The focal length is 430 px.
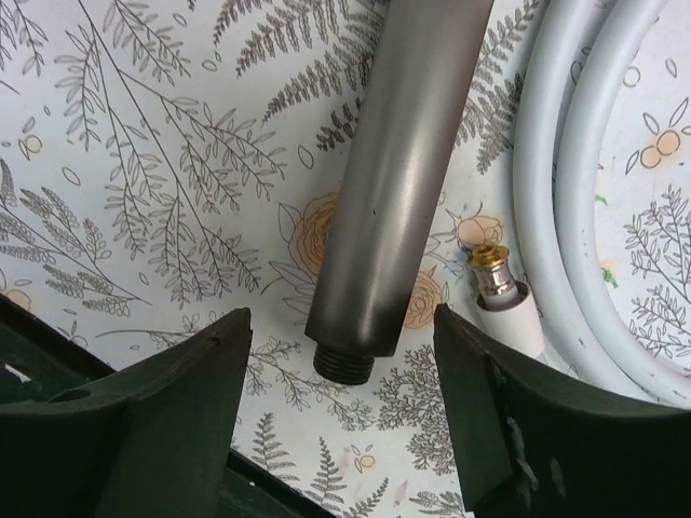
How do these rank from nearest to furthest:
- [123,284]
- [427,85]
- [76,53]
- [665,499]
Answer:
[665,499], [427,85], [76,53], [123,284]

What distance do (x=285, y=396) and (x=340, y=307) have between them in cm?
8.7

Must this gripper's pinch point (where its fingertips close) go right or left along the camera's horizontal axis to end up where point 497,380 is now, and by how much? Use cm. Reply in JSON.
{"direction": "right", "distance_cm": 3.3}

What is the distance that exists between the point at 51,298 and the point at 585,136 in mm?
222

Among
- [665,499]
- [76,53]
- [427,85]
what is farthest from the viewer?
[76,53]

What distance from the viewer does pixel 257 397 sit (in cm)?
19.7

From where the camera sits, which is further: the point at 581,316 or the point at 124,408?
the point at 581,316

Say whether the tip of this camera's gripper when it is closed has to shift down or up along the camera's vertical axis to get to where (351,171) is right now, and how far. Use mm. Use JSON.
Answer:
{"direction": "up", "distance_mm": 48}

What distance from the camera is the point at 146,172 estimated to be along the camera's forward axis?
6.34 inches

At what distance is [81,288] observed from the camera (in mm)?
176

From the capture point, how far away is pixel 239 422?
0.661 feet

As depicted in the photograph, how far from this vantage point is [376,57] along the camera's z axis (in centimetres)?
13.0

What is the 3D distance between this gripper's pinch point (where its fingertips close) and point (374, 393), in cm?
6.6

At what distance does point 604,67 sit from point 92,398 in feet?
0.589

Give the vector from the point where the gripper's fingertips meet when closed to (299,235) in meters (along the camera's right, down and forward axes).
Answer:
(-0.017, -0.030, 0.023)

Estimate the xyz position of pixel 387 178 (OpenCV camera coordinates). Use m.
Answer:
(0.012, -0.026, 0.128)

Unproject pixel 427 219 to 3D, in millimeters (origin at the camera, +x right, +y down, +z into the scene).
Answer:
(26, -14, 135)

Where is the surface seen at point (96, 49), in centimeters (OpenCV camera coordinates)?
(-8.7, -7.5, 14.6)

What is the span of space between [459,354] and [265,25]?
0.415 ft

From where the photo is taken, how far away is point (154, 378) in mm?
84

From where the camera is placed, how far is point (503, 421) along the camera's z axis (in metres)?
0.083

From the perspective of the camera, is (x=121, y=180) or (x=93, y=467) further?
(x=121, y=180)

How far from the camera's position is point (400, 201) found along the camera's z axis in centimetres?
12.9

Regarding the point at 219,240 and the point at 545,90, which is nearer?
the point at 545,90

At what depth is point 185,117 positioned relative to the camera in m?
0.155

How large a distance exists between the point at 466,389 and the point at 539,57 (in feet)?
0.378

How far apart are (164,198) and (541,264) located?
0.151 m
